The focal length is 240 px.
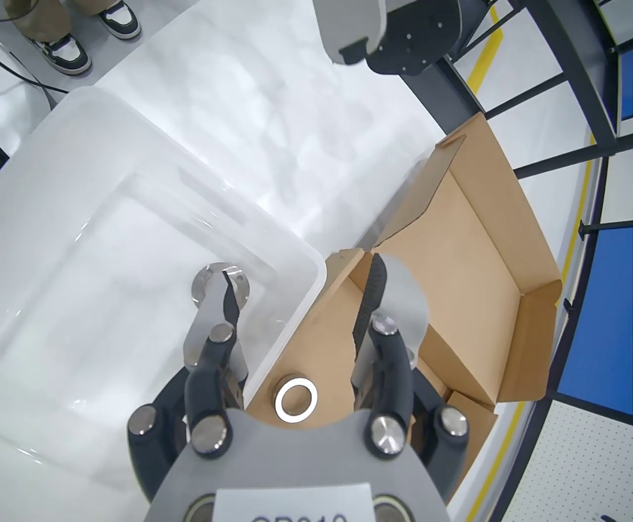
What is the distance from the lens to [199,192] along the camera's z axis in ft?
0.78

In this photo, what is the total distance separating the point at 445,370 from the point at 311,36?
48.4 cm

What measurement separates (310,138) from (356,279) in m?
0.18

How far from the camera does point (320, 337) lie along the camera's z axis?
0.29 metres

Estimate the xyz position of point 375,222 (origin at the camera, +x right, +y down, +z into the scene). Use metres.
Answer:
(0.086, -0.047, 0.319)

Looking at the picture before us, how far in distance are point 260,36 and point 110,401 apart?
41.7 centimetres

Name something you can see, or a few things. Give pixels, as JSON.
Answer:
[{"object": "metal ring", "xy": [296, 400]}]

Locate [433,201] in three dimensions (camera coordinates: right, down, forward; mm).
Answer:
(162, -73, 307)

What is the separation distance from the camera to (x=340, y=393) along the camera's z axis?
0.30 meters

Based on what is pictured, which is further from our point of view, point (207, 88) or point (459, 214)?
point (459, 214)

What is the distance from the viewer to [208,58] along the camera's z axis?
0.24 meters

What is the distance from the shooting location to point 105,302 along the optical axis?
20.9cm

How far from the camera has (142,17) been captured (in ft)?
2.58

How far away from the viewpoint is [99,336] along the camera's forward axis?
20.7 centimetres

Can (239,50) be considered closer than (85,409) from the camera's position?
No

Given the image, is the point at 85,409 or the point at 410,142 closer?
the point at 85,409

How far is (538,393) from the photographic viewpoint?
0.29 meters

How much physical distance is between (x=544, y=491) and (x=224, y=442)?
239.3 centimetres
